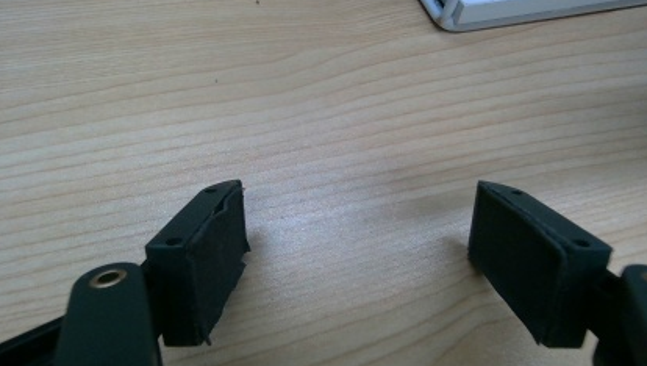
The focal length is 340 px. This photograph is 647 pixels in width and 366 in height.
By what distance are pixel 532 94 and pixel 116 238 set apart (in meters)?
0.164

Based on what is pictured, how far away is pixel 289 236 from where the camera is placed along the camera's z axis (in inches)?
4.26

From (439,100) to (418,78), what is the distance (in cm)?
1.4

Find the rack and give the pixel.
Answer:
(494, 8)

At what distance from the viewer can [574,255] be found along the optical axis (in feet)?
0.200

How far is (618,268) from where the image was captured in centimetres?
10.2

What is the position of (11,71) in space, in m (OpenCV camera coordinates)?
(-0.134, -0.048, 0.146)

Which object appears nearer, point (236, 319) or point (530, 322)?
point (530, 322)

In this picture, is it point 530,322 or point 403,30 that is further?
point 403,30

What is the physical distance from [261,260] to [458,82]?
10.7 centimetres

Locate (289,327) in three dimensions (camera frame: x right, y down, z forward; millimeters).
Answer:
(-9, 41, 95)

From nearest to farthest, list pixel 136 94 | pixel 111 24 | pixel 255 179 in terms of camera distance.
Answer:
pixel 255 179, pixel 136 94, pixel 111 24

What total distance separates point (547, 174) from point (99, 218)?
0.506ft

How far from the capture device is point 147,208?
0.113 metres

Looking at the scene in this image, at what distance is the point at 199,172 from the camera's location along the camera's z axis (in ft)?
0.394

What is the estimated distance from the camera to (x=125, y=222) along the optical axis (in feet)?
0.364

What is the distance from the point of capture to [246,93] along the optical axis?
0.138 metres

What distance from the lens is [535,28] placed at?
0.516ft
